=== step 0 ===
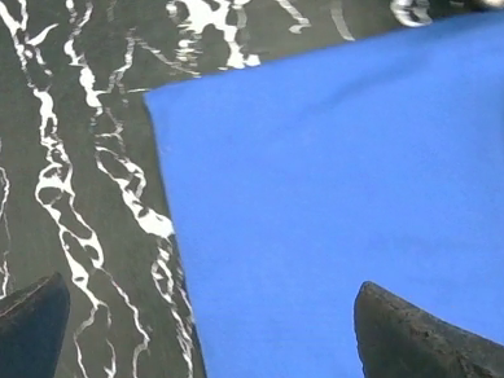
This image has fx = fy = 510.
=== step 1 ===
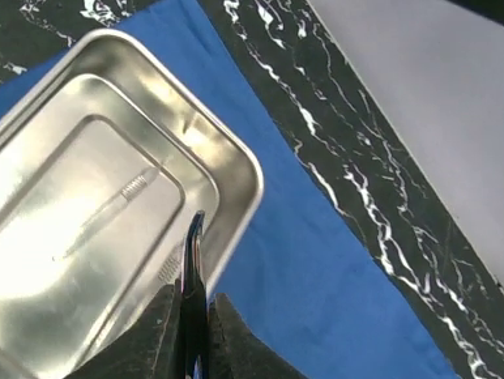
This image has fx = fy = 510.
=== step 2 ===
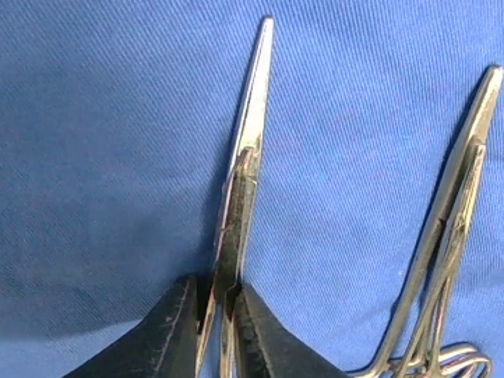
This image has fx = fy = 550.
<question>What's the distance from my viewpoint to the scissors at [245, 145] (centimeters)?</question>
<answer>11.8 centimetres</answer>
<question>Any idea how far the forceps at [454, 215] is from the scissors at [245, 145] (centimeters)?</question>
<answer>6.4 centimetres</answer>
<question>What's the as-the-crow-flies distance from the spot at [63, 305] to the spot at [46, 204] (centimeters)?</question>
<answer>3.2 centimetres</answer>
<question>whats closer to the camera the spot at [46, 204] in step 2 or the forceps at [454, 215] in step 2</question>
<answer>the spot at [46, 204] in step 2</answer>
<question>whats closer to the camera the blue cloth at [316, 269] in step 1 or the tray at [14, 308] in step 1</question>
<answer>the tray</answer>
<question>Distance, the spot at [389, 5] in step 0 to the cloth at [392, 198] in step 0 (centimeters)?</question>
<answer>13.6 centimetres</answer>
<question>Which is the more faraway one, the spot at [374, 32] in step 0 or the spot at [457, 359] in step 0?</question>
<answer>the spot at [374, 32] in step 0</answer>
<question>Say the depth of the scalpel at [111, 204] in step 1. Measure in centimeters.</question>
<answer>34.2 centimetres</answer>
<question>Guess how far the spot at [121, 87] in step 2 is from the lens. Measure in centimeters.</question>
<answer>10.2 centimetres</answer>
